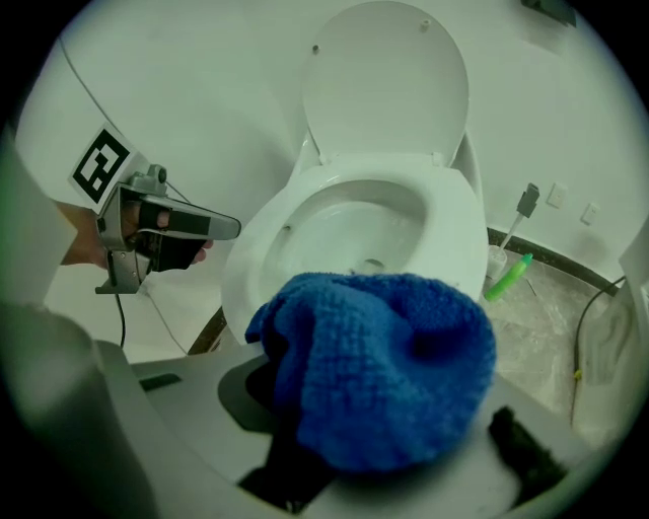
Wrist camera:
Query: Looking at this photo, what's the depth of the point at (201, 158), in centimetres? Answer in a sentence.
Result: The point at (201, 158) has a depth from the camera of 41.2 cm.
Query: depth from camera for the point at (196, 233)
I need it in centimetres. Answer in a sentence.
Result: Seen from the camera, the point at (196, 233) lies at a depth of 12.2 cm.
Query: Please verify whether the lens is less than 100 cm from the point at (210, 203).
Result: yes
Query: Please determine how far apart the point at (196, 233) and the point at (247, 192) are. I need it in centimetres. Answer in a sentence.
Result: A string stretched from the point at (196, 233) to the point at (247, 192) would measure 62.0 cm.
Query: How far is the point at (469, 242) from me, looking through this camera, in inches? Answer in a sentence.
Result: In this image, the depth of the point at (469, 242) is roughly 5.2 in.
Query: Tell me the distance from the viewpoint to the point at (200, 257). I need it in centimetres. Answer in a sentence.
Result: The estimated depth of the point at (200, 257) from the camera is 15.9 cm.
